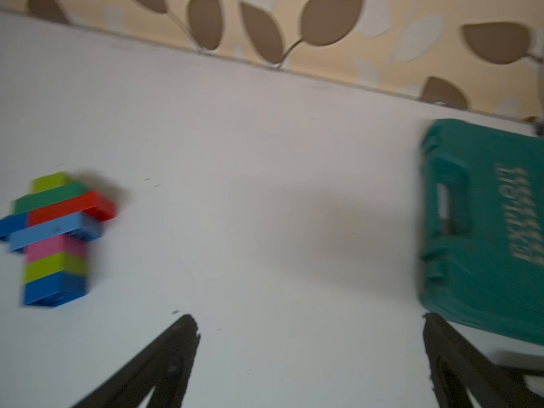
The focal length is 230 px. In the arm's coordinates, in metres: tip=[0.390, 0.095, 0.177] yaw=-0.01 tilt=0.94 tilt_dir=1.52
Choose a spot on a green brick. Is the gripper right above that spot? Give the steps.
Green brick: pixel (54, 180)
Going straight down, the gripper lands at: (295, 329)
Gap right in the picture ≈ -0.288 m
Gap up in the picture ≈ 0.142 m
Picture right, in the arm's axes = (cos(yaw), sin(yaw)) = (cos(-0.01), sin(-0.01)) = (1.000, -0.010)
Picture up, in the arm's axes = (-sin(yaw), cos(yaw)) = (0.010, 1.000)
Move = gap right · picture right + gap up · picture up = -0.288 · (1.000, -0.010) + 0.142 · (0.010, 1.000) = (-0.287, 0.145) m
Goal = tip + move = (0.390, 0.095) + (-0.287, 0.145) = (0.103, 0.240) m
Length of the move = √((-0.287)² + 0.145²) = 0.322 m
Lined up (within 0.02 m)? 0.322 ≥ 0.02, so no
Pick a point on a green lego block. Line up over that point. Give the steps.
Green lego block: pixel (32, 201)
Going straight down, the gripper lands at: (295, 329)
Gap right in the picture ≈ -0.298 m
Gap up in the picture ≈ 0.115 m
Picture right, in the arm's axes = (cos(yaw), sin(yaw)) = (cos(-0.01), sin(-0.01)) = (1.000, -0.010)
Picture up, in the arm's axes = (-sin(yaw), cos(yaw)) = (0.010, 1.000)
Move = gap right · picture right + gap up · picture up = -0.298 · (1.000, -0.010) + 0.115 · (0.010, 1.000) = (-0.297, 0.118) m
Goal = tip + move = (0.390, 0.095) + (-0.297, 0.118) = (0.093, 0.213) m
Length of the move = √((-0.297)² + 0.118²) = 0.320 m
Lined up already (within 0.02 m)? 0.320 ≥ 0.02, so no
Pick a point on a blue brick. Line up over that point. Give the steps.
Blue brick: pixel (59, 288)
Going straight down, the gripper lands at: (295, 329)
Gap right in the picture ≈ -0.231 m
Gap up in the picture ≈ 0.032 m
Picture right, in the arm's axes = (cos(yaw), sin(yaw)) = (cos(-0.01), sin(-0.01)) = (1.000, -0.010)
Picture up, in the arm's axes = (-sin(yaw), cos(yaw)) = (0.010, 1.000)
Move = gap right · picture right + gap up · picture up = -0.231 · (1.000, -0.010) + 0.032 · (0.010, 1.000) = (-0.231, 0.034) m
Goal = tip + move = (0.390, 0.095) + (-0.231, 0.034) = (0.159, 0.129) m
Length of the move = √((-0.231)² + 0.034²) = 0.233 m
Lined up already (within 0.02 m)? 0.233 ≥ 0.02, so no
